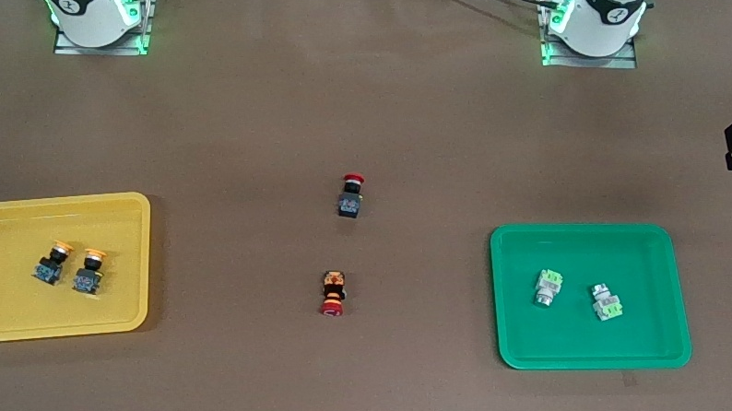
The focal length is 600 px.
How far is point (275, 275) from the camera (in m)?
1.10
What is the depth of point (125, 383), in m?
1.04
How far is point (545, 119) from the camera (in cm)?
120.3
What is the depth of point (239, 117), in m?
1.20
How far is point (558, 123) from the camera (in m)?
1.20
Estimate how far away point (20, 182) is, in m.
1.16
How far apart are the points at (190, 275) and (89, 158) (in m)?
0.32
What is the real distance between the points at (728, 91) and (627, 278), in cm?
47.7
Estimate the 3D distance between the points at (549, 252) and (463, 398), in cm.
31.8
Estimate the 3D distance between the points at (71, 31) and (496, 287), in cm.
99.1
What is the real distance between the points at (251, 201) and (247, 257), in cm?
11.3
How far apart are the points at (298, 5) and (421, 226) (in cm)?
55.6
